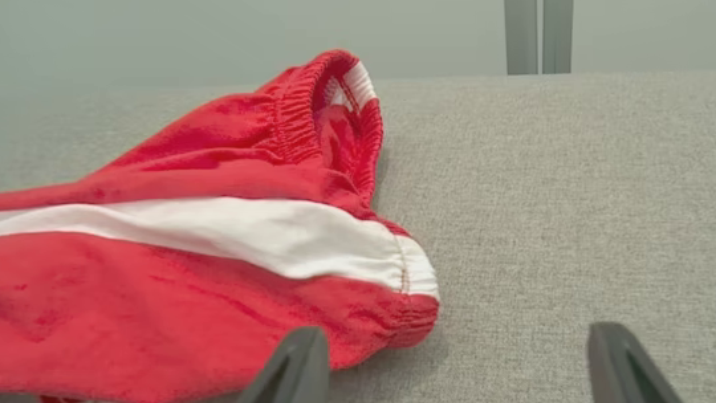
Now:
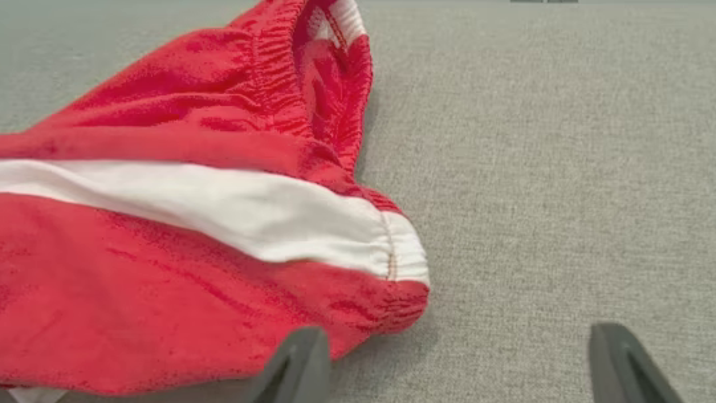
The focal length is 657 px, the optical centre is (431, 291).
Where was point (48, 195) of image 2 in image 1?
[95, 233]
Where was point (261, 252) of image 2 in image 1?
[288, 270]
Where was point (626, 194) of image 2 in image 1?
[618, 225]
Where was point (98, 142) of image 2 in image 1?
[142, 185]
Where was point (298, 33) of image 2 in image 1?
[316, 98]
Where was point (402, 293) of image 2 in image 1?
[415, 305]
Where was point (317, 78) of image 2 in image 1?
[333, 136]
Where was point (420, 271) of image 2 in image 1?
[431, 286]
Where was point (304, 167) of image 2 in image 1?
[326, 194]
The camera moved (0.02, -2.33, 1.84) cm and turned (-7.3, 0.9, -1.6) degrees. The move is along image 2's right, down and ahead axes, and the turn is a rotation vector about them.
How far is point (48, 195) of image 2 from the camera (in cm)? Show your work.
Same point in image 1: (95, 233)
Lens distortion: small
Corrected for the turn = (95, 233) rotated by (7.3, -0.9, 1.6) degrees = (78, 136)
Parallax in y = 136 - 195 = -59 px
Pixels from centre = 136 - 291 = -155 px
Depth = (focal length * move down - pixels from centre * move ahead) / parallax = (657 * (-2.33) - (-155) * 1.84) / (-59) = (-1530.81 - (-285.2)) / (-59) = -1245.61 / (-59) = 21.1 cm
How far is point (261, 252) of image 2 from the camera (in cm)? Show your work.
Same point in image 1: (288, 270)
Lens distortion: small
Corrected for the turn = (288, 270) rotated by (7.3, -0.9, 1.6) degrees = (277, 181)
Parallax in y = 181 - 252 = -71 px
Pixels from centre = 181 - 291 = -110 px
Depth = (focal length * move down - pixels from centre * move ahead) / parallax = (657 * (-2.33) - (-110) * 1.84) / (-71) = (-1530.81 - (-202.4)) / (-71) = -1328.41 / (-71) = 18.7 cm
